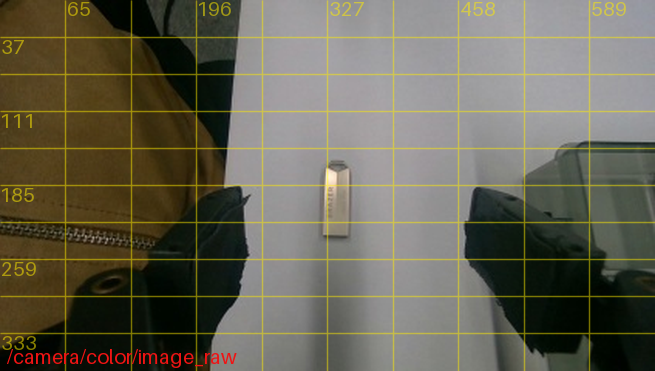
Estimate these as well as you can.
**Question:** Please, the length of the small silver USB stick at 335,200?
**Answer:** Roughly 38 mm.

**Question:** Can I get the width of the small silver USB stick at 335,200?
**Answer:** Roughly 13 mm.

